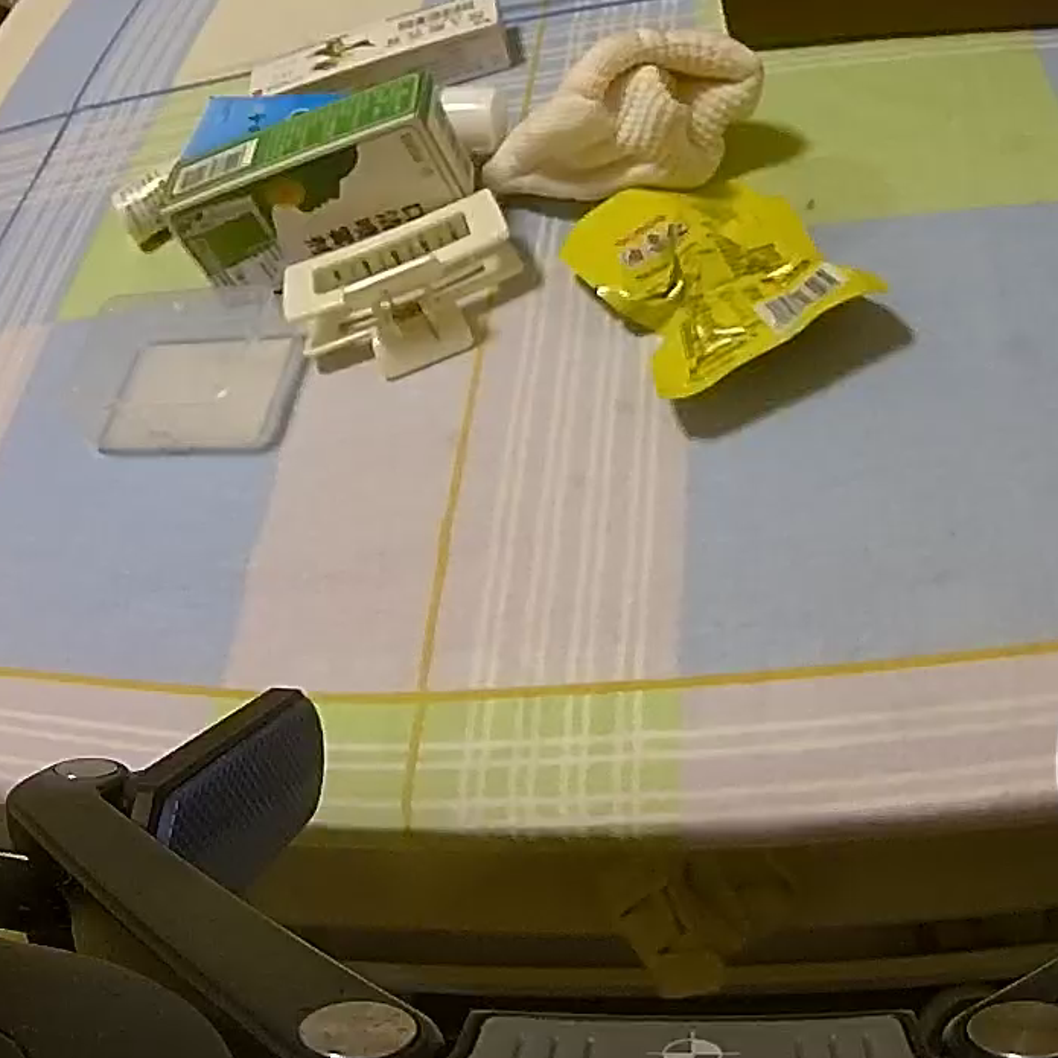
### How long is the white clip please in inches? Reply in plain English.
The actual length of the white clip is close to 3.3 inches.

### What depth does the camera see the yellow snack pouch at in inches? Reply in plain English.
From the viewpoint of this photo, the yellow snack pouch is 14.8 inches away.

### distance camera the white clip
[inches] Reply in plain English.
In this image, the depth of the white clip is roughly 15.2 inches.

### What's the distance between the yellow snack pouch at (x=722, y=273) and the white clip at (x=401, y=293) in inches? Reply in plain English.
A string stretched from the yellow snack pouch at (x=722, y=273) to the white clip at (x=401, y=293) would measure 4.4 inches.

